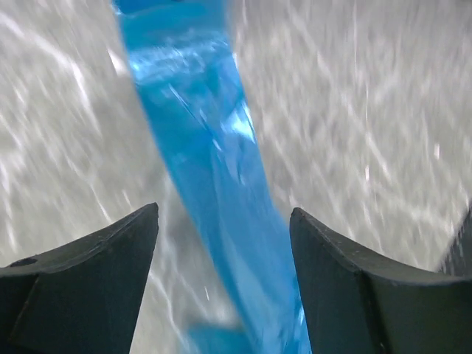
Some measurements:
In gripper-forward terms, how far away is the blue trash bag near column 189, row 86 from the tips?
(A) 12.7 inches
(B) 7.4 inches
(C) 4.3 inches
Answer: (B) 7.4 inches
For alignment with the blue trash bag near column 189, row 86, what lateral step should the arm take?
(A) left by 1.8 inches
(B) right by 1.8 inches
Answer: (A) left by 1.8 inches
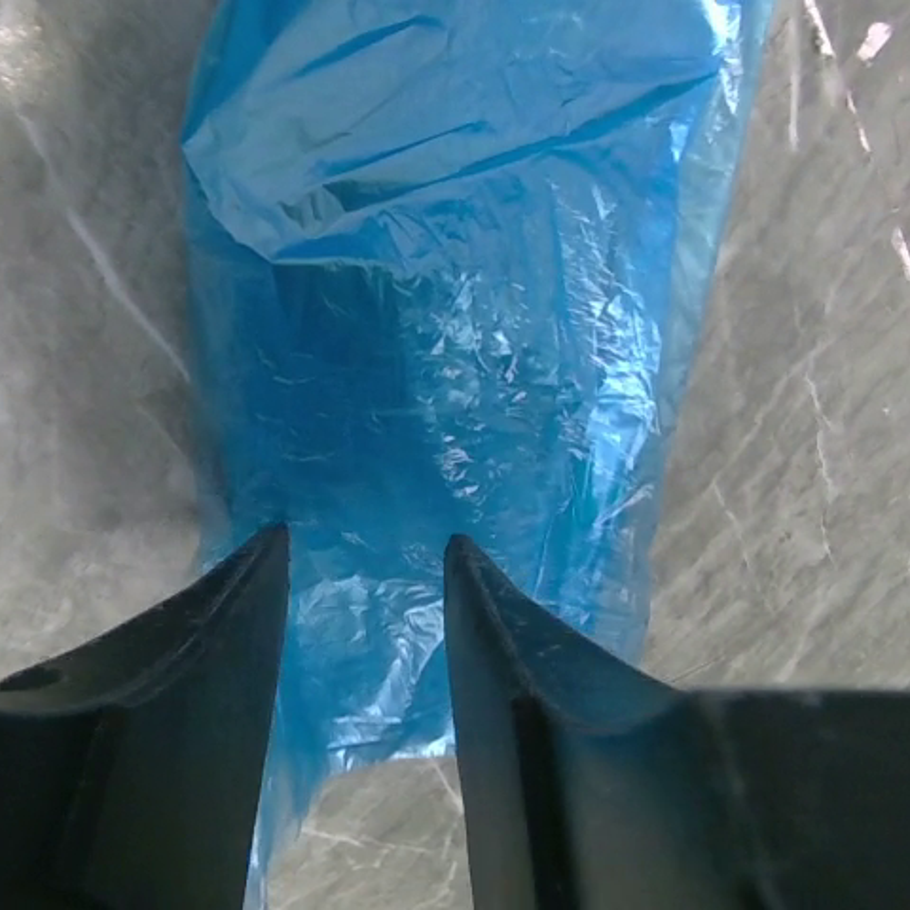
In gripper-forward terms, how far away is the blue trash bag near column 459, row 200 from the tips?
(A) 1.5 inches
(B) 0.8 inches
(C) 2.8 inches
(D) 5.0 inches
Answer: (A) 1.5 inches
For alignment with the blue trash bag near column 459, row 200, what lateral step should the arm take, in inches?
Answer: Right by 0.7 inches
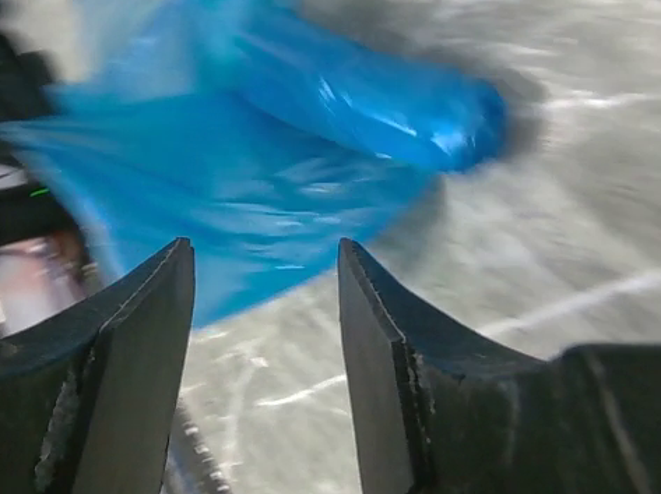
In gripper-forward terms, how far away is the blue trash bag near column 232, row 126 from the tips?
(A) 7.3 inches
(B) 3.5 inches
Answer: (B) 3.5 inches
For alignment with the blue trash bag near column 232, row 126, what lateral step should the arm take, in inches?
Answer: Left by 0.7 inches
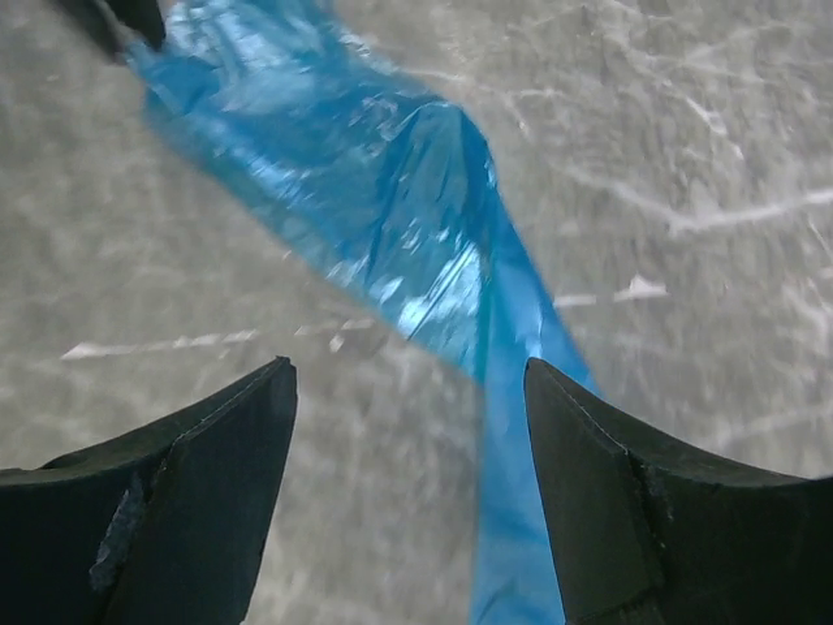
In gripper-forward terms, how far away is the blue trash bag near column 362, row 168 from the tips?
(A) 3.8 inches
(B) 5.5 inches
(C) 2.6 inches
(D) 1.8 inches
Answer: (B) 5.5 inches
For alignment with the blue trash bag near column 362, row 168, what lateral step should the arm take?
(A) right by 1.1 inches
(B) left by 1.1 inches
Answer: (B) left by 1.1 inches
